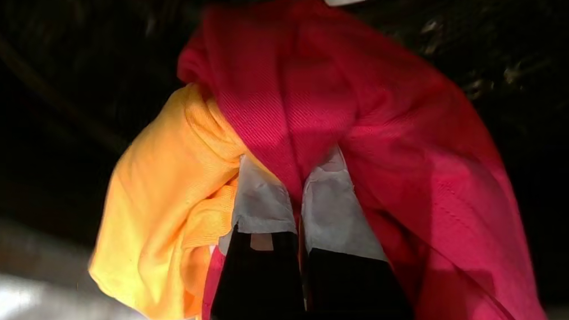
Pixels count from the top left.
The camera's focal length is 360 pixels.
Is the spot at (35, 211) less than 0.11 metres from the camera?
No.
Need depth of the spot at (77, 241) from the camera. Answer in a sentence.
I'd say 0.283 metres.
How far is the spot at (68, 111) from the spot at (73, 93)? Tell me briefly.
Somewhere around 0.029 metres.
Compute the depth of the spot at (23, 270) in camera coordinates. Tell me briefly.
Depth: 0.314 metres.
What is the direct line distance between the spot at (35, 211) and the spot at (23, 270)? Tell me briefly.
Close to 0.095 metres.
Estimate the camera's range to the spot at (1, 42). Tell me briefly.
Maybe 0.246 metres.
How far away does the spot at (68, 111) sit from the point where this was shot? Tell me briefly.
0.300 metres from the camera.
How far does the spot at (51, 61) lie from the point of view of this shot? Answer in a sentence.
Its depth is about 0.306 metres.
